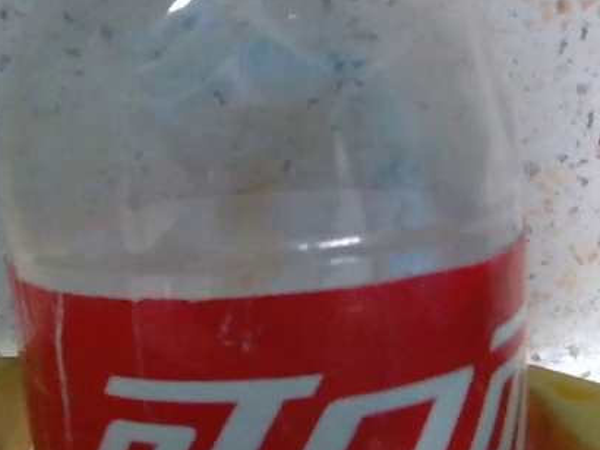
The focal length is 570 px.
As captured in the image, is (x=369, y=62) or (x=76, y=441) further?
(x=369, y=62)

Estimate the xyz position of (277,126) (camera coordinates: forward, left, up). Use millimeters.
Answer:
(102, 4, 18)

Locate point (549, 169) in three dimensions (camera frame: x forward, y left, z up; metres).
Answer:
(0.105, -0.044, 0.010)

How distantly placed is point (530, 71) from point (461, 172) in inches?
0.83

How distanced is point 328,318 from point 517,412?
1.40 inches

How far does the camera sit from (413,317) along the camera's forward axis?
6.7 centimetres

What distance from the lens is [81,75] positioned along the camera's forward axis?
3.90 inches

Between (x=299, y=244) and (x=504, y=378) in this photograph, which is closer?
(x=504, y=378)

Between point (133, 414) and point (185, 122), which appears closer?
point (133, 414)

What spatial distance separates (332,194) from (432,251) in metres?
0.020

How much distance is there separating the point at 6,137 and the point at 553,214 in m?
0.102

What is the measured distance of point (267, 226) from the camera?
103mm

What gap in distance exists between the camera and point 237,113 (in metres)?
0.101

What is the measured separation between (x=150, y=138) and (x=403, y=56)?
48mm

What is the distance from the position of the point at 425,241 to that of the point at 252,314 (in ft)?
0.165

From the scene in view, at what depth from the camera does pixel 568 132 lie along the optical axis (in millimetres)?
104

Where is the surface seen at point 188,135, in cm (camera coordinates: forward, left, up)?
(10.2, 2.0, 1.6)

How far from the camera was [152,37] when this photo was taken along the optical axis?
3.87 inches

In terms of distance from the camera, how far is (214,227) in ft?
0.338

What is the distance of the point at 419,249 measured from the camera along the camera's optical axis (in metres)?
0.105

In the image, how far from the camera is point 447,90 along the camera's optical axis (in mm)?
102
